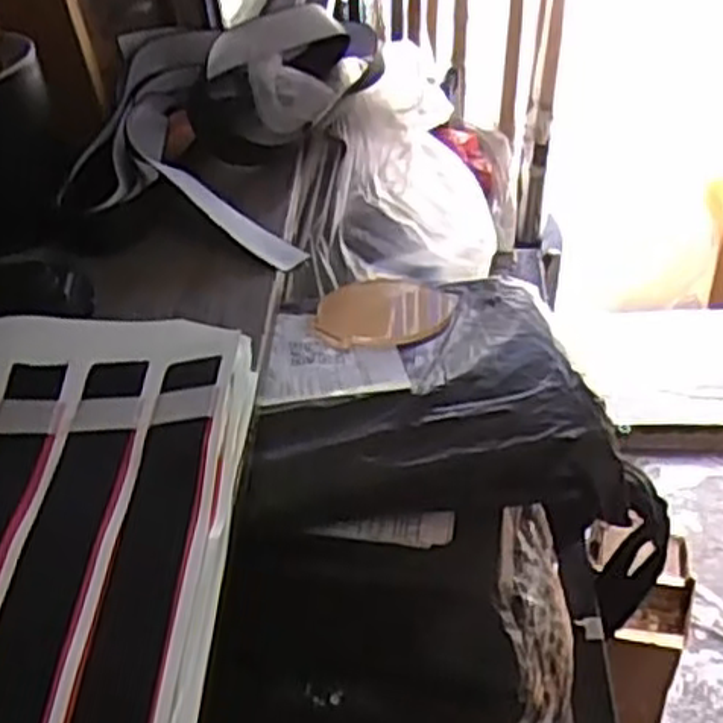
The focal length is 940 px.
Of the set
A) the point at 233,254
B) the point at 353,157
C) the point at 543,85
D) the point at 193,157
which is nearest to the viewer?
the point at 233,254

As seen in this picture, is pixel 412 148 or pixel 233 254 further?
pixel 412 148

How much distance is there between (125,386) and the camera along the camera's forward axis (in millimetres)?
399

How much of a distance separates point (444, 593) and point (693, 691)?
4.069 ft

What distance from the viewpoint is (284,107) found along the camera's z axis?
2.034 feet

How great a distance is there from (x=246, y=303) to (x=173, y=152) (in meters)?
0.167

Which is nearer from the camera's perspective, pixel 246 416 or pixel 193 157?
pixel 246 416

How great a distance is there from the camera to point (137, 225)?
1.700ft

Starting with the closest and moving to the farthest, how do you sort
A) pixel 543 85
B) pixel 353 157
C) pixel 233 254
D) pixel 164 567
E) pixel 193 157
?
pixel 164 567 → pixel 233 254 → pixel 193 157 → pixel 353 157 → pixel 543 85

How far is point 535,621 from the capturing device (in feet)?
1.715

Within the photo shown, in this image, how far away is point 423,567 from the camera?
0.436 metres

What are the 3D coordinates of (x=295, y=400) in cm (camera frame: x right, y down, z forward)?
(-3.3, 1.9, 46.2)

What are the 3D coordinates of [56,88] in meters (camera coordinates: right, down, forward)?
(-0.176, -0.157, 0.546)

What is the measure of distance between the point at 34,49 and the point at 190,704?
0.390 meters

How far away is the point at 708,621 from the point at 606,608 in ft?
3.031

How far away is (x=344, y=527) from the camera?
446 mm

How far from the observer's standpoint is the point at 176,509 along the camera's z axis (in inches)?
15.97

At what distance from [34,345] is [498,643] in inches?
9.93

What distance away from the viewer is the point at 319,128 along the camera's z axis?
0.617 m

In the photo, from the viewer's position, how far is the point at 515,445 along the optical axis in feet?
1.454

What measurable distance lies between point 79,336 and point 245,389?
8.1cm

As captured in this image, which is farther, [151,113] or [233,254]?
[151,113]

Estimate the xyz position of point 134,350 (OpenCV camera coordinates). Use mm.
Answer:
(-102, -5, 416)
